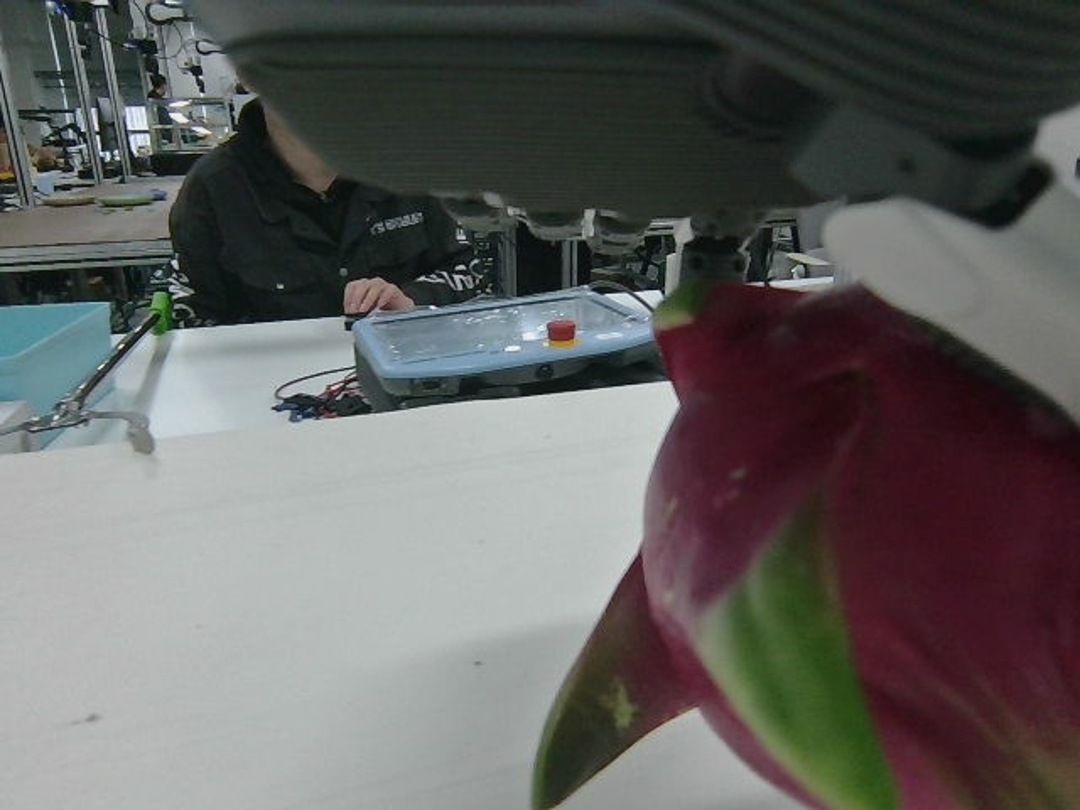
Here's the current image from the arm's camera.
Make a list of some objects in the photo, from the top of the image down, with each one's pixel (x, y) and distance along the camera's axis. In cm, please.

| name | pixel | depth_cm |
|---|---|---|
| light blue plastic bin | [46, 350] | 79.1 |
| metal clamp | [71, 410] | 64.8 |

